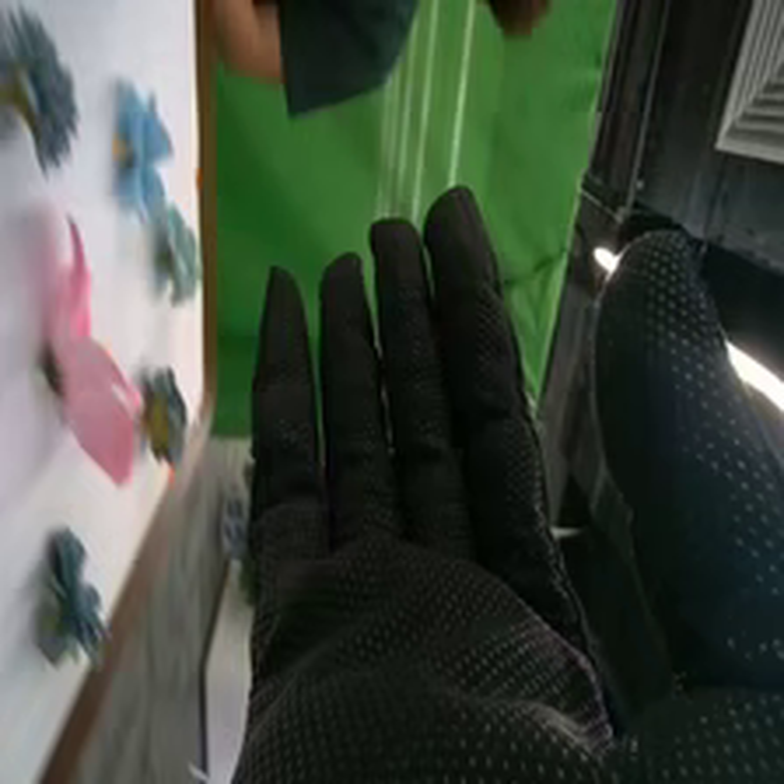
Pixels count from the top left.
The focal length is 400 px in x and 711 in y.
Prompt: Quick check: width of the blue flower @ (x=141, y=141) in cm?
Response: It's about 3.1 centimeters across.

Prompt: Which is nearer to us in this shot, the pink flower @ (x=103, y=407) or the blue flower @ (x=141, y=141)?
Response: Looks like the pink flower.

